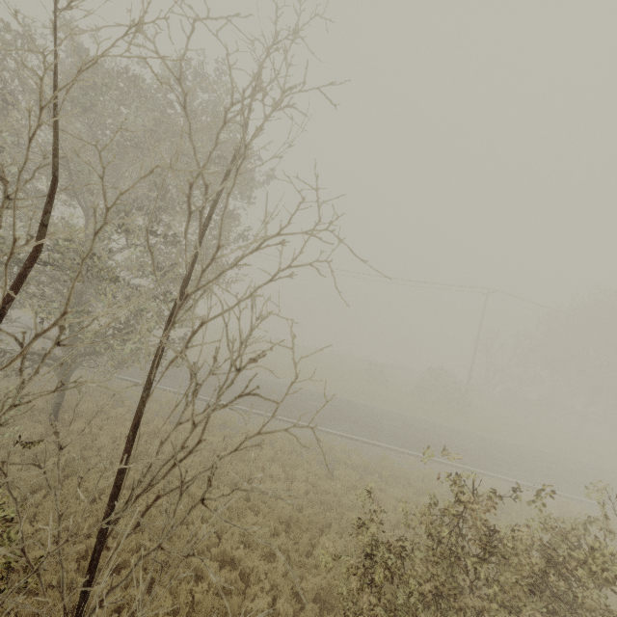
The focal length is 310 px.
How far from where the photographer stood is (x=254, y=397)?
19594mm

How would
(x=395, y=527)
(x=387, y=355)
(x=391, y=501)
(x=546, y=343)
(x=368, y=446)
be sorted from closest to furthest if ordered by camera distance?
(x=395, y=527) < (x=391, y=501) < (x=368, y=446) < (x=546, y=343) < (x=387, y=355)

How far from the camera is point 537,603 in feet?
17.5

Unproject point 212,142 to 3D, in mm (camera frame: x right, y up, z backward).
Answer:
(-3668, 6359, -11797)

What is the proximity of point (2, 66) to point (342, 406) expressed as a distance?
21.8 meters

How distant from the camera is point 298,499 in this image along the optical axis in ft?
35.4

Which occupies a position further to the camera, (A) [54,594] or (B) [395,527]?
(B) [395,527]

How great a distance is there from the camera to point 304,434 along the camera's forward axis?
54.3 ft

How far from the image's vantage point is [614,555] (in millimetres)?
4863

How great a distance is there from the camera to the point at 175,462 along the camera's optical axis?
351 cm

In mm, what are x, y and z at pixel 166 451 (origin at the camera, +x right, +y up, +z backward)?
(-5344, -5380, -11594)

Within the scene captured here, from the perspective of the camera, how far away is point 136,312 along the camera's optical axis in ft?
35.9

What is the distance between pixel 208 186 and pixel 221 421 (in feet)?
43.9

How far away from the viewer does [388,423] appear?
20594mm

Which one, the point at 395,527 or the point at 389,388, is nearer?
the point at 395,527

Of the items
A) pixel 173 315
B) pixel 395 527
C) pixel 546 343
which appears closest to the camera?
pixel 173 315

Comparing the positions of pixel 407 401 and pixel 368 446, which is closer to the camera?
pixel 368 446

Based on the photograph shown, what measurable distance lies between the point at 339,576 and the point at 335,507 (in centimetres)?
302

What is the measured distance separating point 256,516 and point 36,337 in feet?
32.3

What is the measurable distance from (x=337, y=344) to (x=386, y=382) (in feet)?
106

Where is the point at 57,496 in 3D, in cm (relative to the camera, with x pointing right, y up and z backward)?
(-318, -238, -390)

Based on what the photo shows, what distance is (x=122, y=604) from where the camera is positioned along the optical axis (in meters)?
6.54

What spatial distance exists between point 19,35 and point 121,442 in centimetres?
1284
